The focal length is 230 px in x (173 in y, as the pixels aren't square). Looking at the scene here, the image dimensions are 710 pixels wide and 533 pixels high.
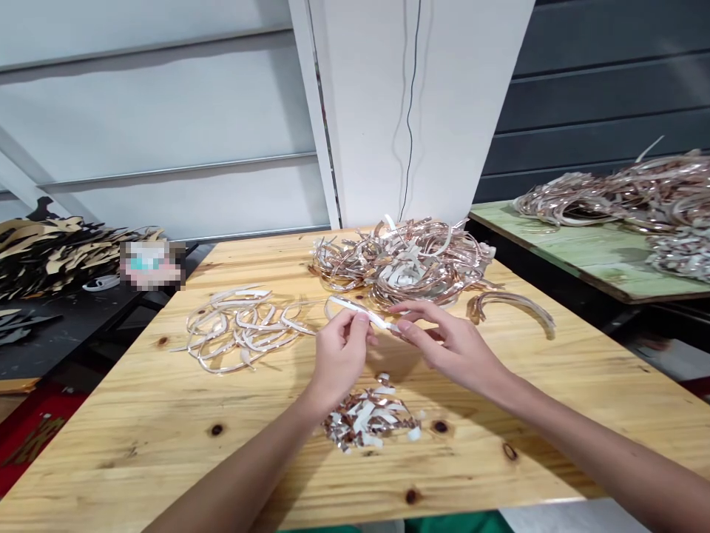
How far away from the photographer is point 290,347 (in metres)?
0.376

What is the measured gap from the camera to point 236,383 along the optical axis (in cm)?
32.3

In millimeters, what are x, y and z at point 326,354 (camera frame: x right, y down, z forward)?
(-34, 130, 256)

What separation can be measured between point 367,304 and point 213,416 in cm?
31.9

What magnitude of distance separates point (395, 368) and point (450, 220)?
2.330ft

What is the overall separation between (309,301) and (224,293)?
19.9 cm

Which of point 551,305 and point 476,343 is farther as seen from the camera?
point 551,305

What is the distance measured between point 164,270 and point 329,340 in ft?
1.861

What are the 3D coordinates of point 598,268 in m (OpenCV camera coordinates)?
(0.475, 0.006, 0.511)

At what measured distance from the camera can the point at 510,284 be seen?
509 mm

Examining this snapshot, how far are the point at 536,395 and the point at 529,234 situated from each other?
569 millimetres

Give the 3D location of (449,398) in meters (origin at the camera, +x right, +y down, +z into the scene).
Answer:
(0.115, 0.219, 0.302)

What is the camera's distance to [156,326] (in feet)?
1.416

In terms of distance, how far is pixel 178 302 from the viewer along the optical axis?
49.0 cm

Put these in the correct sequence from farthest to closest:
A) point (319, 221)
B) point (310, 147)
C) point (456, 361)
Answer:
point (319, 221) → point (310, 147) → point (456, 361)

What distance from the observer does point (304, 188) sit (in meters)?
0.765

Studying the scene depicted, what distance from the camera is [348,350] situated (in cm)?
25.4

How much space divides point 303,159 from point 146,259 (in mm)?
579

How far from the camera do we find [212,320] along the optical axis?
433mm

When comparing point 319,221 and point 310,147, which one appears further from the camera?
point 319,221

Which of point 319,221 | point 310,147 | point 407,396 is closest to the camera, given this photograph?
point 407,396

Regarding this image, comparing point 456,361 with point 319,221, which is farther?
point 319,221

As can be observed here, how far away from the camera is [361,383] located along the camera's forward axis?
31.8 centimetres
